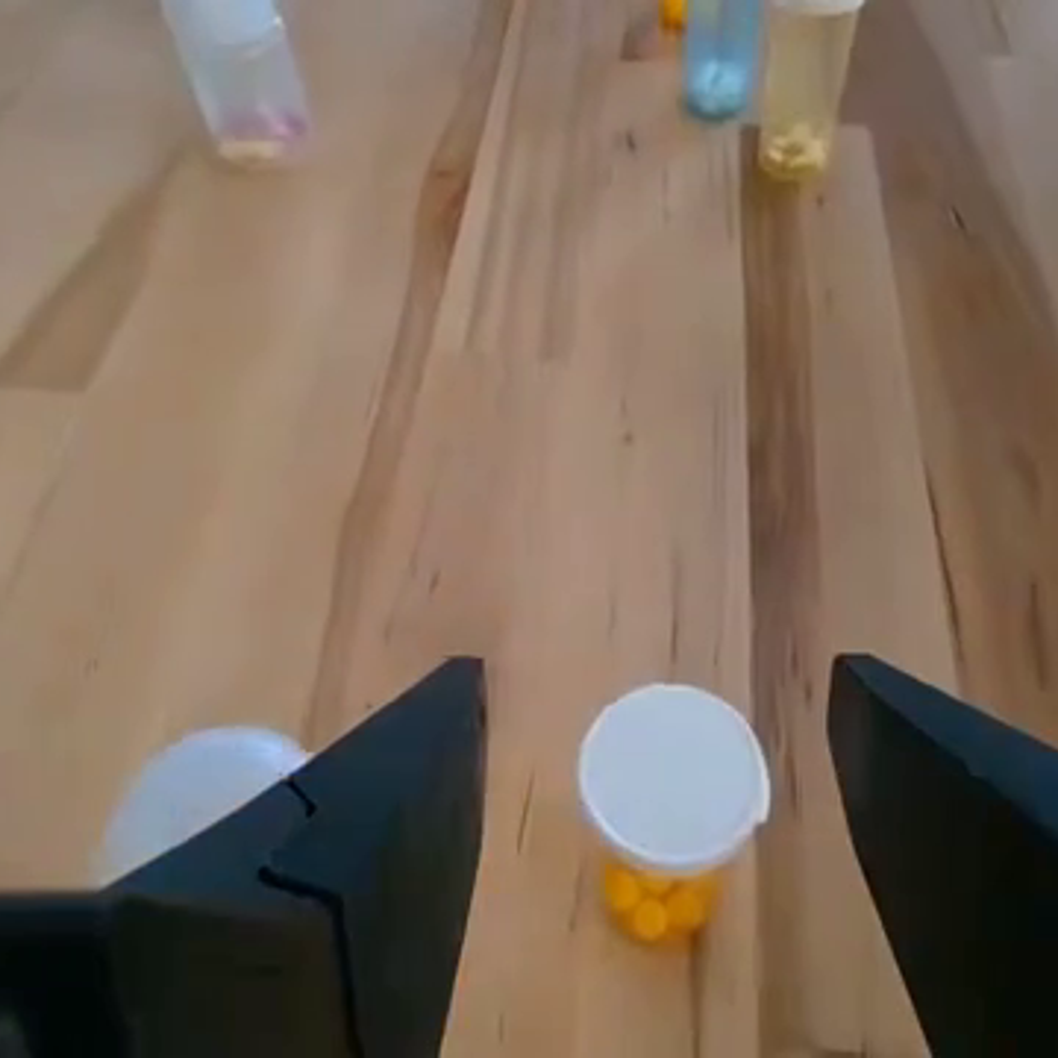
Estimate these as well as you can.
Question: How wide do my fingers need to spread to hold the white cap at pixel [671, 765]?
Answer: 2.6 cm

